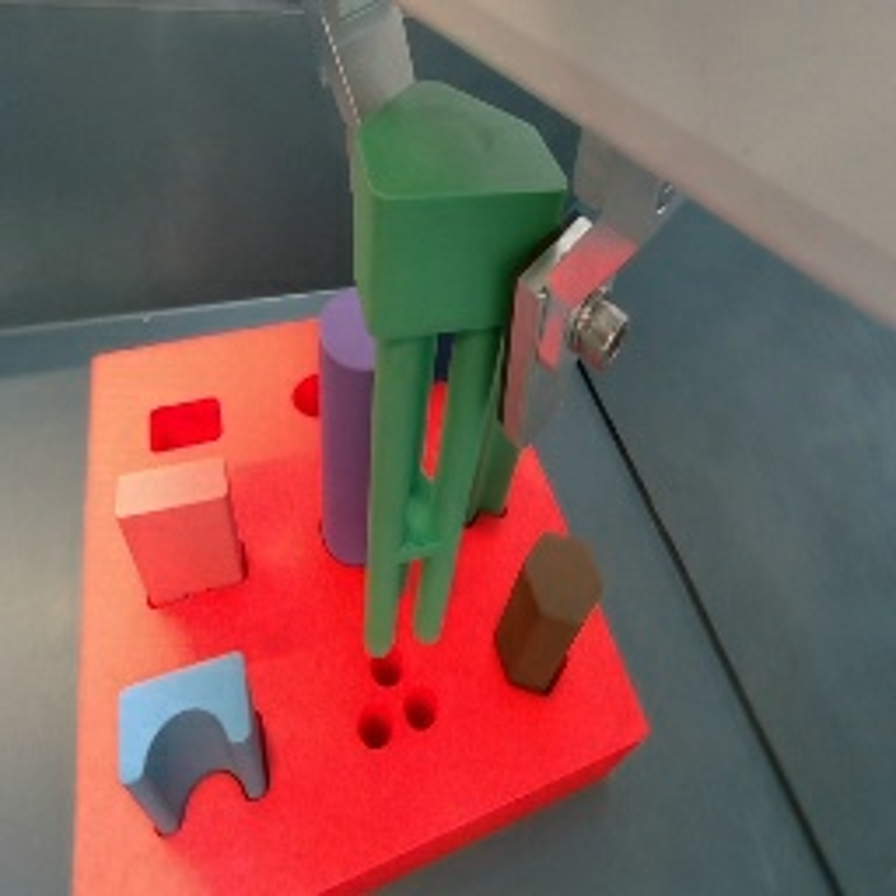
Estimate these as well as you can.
Q: Quick check: width of the brown cylinder (cm)?
A: 3.0 cm
Q: Along the viewing direction, how far away is the brown cylinder (cm)?
A: 21.0 cm
Q: Depth reading at the blue arch block (cm)?
A: 19.2 cm
Q: distance between the red board at (106, 393) and the brown cylinder at (544, 614) (cm)?
A: 24.3 cm
